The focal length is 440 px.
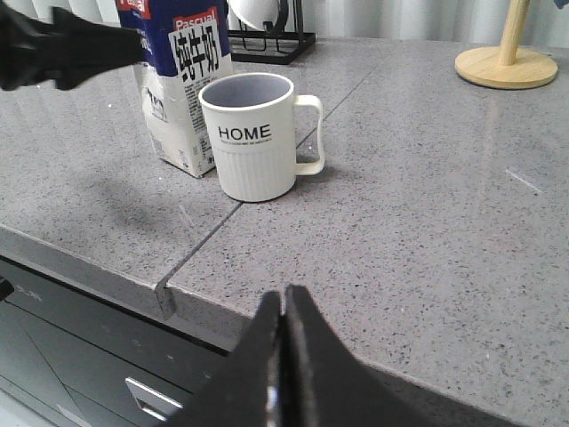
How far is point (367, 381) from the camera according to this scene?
73 mm

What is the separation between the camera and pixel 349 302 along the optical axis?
0.304 meters

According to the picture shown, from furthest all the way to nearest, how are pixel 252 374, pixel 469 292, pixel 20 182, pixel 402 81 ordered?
pixel 402 81 > pixel 20 182 > pixel 469 292 > pixel 252 374

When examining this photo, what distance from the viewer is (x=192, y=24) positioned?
377 mm

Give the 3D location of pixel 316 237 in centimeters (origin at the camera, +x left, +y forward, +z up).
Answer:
(-2.9, 36.2, -2.8)

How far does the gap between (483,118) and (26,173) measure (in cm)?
52.0

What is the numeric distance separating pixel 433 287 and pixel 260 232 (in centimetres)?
14.5

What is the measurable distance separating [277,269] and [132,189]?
0.652ft

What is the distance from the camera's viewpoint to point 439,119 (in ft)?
1.671

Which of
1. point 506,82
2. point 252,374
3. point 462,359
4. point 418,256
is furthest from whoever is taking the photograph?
point 506,82

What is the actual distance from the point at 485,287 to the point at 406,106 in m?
0.301

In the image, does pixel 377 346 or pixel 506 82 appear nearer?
pixel 377 346

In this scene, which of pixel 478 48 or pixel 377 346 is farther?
pixel 478 48

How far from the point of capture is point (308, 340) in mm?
86

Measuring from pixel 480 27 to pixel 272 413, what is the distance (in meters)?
0.782

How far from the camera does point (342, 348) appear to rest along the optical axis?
8.1cm

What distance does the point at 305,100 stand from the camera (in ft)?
1.256

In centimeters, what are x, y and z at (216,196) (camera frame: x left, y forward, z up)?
(6.3, 42.4, 0.7)

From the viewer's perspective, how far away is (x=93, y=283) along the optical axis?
37.7cm

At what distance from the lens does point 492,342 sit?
0.883 ft

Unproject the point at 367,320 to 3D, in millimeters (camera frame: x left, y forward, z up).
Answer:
(-57, 290, -78)

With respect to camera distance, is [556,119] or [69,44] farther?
[556,119]

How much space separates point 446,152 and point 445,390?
0.878ft
